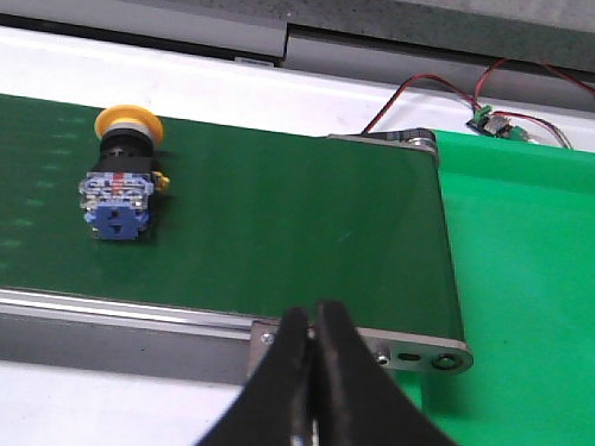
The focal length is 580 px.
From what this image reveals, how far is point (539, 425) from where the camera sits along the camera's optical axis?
34.4cm

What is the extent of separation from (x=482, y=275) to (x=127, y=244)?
0.243 m

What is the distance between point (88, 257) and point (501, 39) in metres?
0.399

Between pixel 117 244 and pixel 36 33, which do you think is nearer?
pixel 117 244

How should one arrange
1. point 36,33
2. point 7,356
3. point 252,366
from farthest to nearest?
point 36,33
point 7,356
point 252,366

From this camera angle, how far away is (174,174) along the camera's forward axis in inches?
13.96

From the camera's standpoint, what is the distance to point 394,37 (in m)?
0.522

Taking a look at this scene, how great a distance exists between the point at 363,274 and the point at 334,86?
0.915 feet

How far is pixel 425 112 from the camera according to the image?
21.24 inches

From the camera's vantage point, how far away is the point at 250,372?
0.317 meters

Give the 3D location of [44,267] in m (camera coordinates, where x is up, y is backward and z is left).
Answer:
(-0.022, -0.300, 0.127)

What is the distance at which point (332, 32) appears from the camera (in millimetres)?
542

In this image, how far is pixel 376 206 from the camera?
35.8 centimetres

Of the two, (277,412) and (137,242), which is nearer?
(277,412)

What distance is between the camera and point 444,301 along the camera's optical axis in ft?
1.029

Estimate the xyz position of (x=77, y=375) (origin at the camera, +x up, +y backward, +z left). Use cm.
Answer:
(-8.4, -33.7, 12.2)

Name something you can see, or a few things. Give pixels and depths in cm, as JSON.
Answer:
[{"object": "green tray", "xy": [575, 312], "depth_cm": 40.2}]
